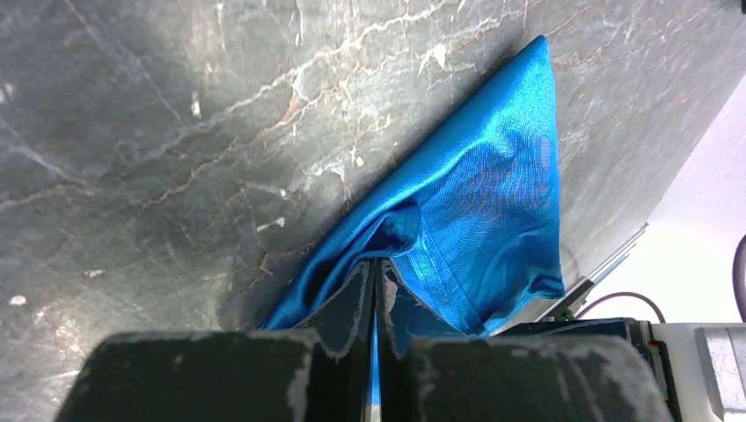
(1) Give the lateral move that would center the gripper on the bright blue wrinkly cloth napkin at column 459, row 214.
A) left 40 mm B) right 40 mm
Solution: B
